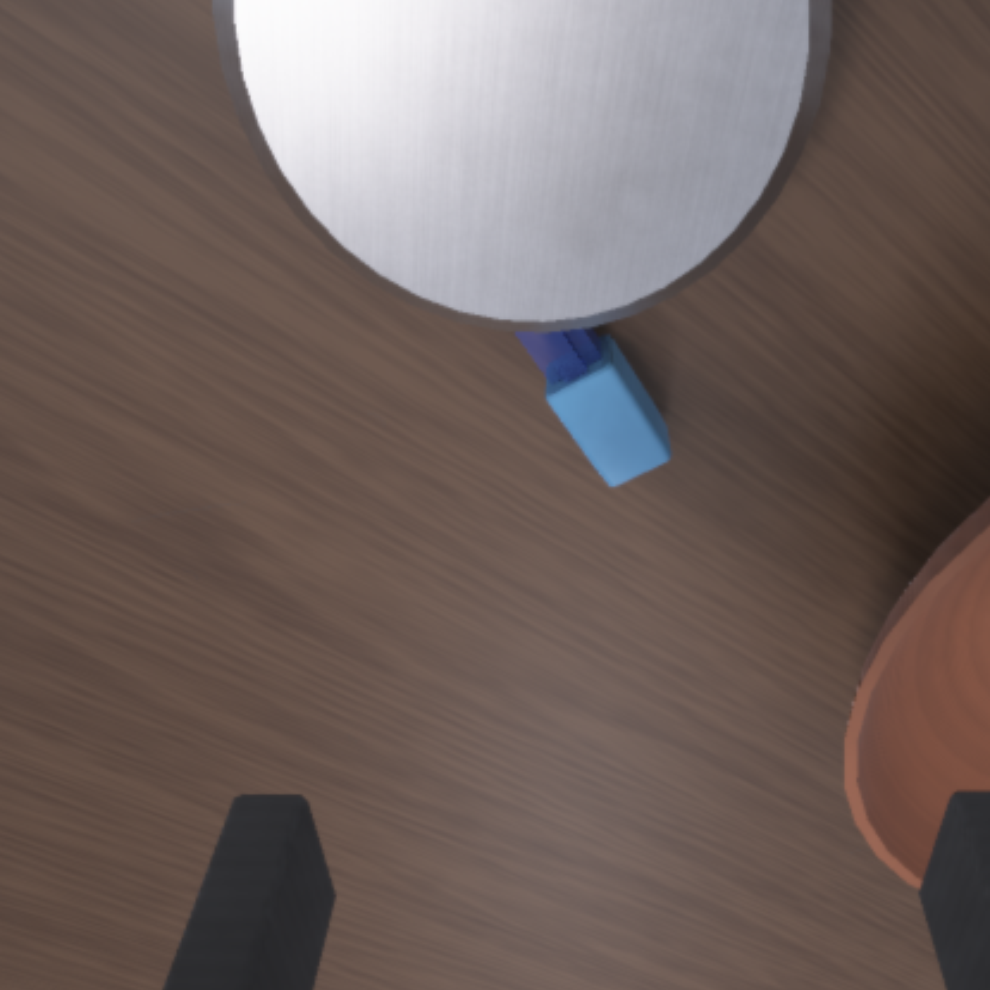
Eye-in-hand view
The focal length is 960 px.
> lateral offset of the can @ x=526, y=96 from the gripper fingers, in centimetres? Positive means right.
-1.3
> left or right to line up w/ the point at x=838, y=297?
right
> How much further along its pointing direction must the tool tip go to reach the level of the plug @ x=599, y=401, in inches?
4.0
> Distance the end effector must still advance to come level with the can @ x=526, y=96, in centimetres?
8.0
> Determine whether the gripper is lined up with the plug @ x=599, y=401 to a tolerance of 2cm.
Yes
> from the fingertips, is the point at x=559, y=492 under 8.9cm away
No
